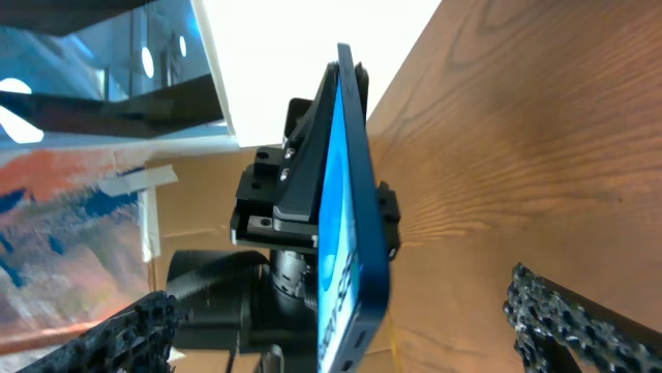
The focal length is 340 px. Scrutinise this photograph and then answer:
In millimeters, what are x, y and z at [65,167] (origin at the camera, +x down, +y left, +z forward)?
(-46, 697, 884)

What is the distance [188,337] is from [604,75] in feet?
1.312

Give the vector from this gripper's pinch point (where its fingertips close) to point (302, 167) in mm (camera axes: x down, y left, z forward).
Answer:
(-43, 12, 72)

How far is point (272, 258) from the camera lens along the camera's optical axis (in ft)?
0.713

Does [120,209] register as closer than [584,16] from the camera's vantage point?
No

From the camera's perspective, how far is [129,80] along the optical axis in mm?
749

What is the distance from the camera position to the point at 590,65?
0.303m

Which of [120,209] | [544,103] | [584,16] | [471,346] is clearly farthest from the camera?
[120,209]

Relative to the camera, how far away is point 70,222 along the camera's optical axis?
2.779 ft

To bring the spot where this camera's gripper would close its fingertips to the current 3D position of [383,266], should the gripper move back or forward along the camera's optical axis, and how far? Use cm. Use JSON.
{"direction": "back", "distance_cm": 2.2}

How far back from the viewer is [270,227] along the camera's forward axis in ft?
0.628

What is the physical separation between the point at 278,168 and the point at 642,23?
303 millimetres

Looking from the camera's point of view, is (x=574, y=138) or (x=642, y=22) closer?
(x=642, y=22)

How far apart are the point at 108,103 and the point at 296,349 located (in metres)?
0.838

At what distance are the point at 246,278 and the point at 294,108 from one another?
13.0 cm

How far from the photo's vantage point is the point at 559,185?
34.8 centimetres

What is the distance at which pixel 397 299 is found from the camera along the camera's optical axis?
84.3cm

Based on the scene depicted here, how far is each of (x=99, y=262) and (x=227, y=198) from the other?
34.8 cm

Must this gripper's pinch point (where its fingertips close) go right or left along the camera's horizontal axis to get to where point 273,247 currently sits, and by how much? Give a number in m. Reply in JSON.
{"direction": "left", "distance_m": 0.031}

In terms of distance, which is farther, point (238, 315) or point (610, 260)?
point (610, 260)

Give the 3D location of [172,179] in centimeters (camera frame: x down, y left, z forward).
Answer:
(-1.4, 43.8, 94.1)

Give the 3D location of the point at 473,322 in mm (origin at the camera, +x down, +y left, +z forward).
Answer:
(219, -232, 531)

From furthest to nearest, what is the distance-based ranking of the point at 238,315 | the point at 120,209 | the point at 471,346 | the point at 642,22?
the point at 120,209 → the point at 471,346 → the point at 642,22 → the point at 238,315

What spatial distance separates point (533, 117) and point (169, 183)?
34.68 inches

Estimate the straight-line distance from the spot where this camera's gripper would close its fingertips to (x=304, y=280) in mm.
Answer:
122

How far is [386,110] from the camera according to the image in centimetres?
78.7

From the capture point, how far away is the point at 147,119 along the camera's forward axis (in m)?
0.891
